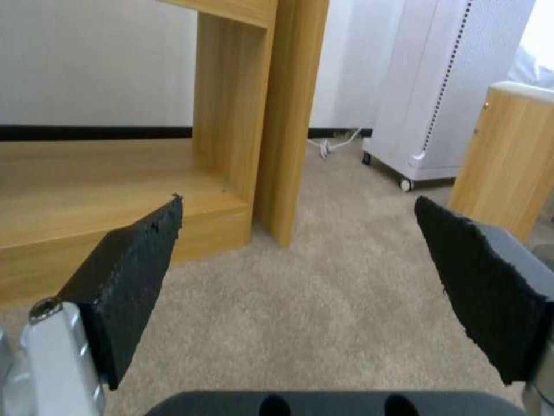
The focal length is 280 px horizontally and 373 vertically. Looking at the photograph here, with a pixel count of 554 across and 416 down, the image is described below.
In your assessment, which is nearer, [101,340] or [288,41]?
[101,340]

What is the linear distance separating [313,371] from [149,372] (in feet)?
0.907

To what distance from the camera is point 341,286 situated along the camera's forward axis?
69.9 cm

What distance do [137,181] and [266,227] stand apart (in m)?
0.344

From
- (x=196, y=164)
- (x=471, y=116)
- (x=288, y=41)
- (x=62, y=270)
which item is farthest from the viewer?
(x=471, y=116)

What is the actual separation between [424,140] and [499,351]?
132.6cm

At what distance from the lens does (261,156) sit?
782 millimetres

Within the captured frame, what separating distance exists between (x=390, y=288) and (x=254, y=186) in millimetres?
406

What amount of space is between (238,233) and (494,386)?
1.980 feet

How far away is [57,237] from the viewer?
0.477m

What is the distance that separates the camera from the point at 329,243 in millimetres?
834

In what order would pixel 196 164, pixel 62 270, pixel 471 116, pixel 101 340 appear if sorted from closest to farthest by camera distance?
1. pixel 101 340
2. pixel 62 270
3. pixel 196 164
4. pixel 471 116

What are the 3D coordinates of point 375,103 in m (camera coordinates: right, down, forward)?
(0.665, -0.526, 1.896)

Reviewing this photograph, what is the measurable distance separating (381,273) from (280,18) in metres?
0.563

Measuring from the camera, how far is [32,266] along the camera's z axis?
1.530 feet

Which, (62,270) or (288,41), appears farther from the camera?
(288,41)

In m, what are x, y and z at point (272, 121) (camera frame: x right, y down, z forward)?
(-0.013, -0.165, 0.724)

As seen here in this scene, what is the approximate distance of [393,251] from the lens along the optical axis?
2.889ft

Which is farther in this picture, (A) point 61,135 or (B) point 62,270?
(A) point 61,135

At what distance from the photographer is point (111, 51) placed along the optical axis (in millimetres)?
943

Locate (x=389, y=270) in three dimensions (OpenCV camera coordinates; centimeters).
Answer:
(31.9, 13.5, 79.7)

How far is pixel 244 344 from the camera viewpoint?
514 millimetres

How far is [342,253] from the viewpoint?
0.811 metres
